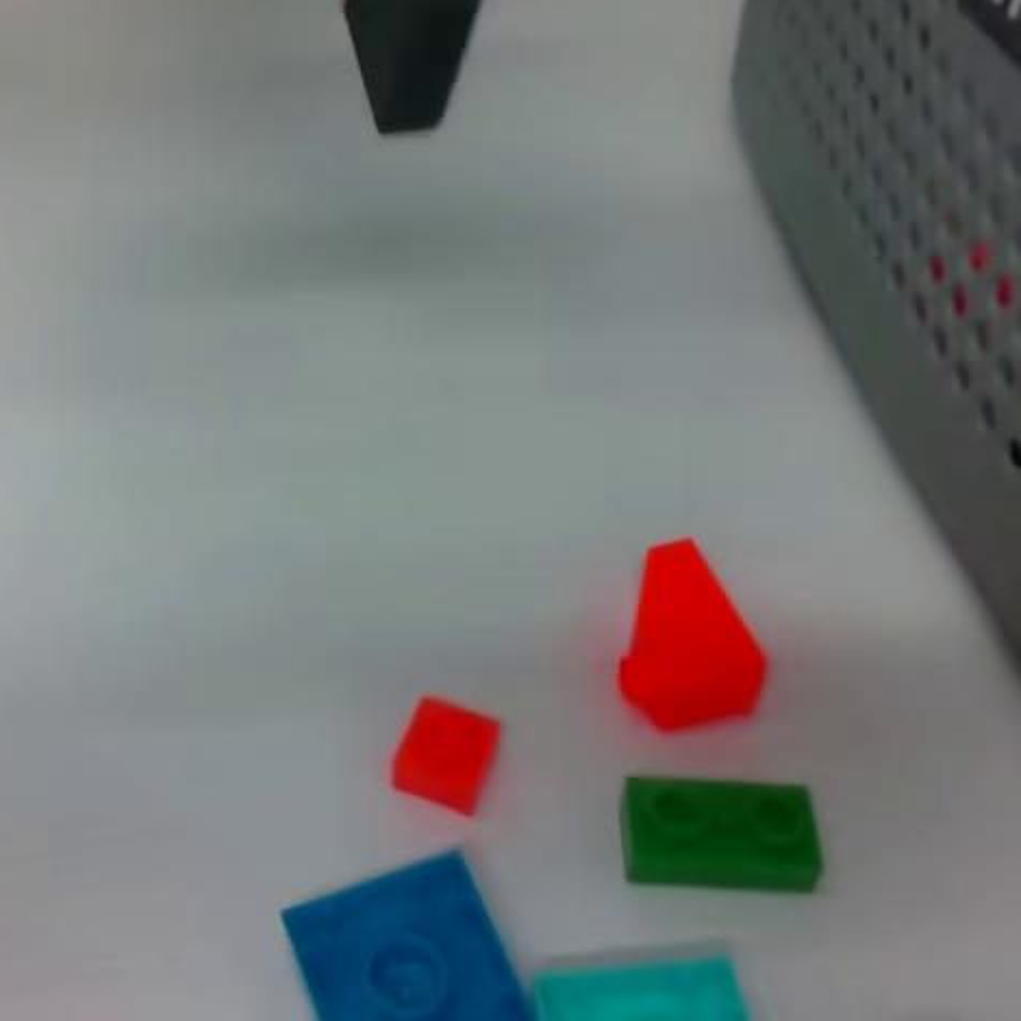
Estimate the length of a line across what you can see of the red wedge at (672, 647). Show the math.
Actual size ≈ 2.5 cm
Opposite edges: (620, 680), (735, 609)
Size in the image = sqrt((735 - 620)^2 + (680 - 609)^2) = 135 px
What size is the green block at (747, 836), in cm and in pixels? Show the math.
Actual size ≈ 3.2 cm
Opposite edges: (623, 830), (818, 840)
Size in the image = sqrt((818 - 623)^2 + (840 - 830)^2) = 195 px
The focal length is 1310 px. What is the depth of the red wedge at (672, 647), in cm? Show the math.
Distance from the camera = focal length * actual size / size in the image = 1310 * 2.5 / 135 = 24.3 cm
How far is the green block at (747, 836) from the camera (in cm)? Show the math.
Distance from the camera = focal length * actual size / size in the image = 1310 * 3.2 / 195 = 21.5 cm
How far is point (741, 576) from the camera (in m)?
0.268
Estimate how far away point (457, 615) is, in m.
0.264
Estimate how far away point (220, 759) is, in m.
0.244
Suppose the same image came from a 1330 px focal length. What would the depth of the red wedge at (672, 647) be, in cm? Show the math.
Distance from the camera = focal length * actual size / size in the image = 1330 * 2.5 / 135 = 24.6 cm
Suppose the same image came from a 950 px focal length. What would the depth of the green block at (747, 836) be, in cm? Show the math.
Distance from the camera = focal length * actual size / size in the image = 950 * 3.2 / 195 = 15.6 cm
